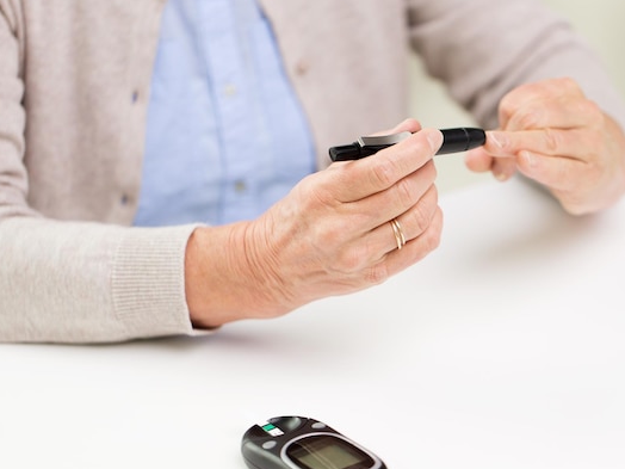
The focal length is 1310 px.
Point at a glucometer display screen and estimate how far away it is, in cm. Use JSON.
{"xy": [328, 457], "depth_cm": 66.1}
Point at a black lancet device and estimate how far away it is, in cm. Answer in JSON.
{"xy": [385, 141], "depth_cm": 73.9}
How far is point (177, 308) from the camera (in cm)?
79.2
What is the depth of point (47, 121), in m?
0.939
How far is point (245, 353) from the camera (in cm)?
79.4
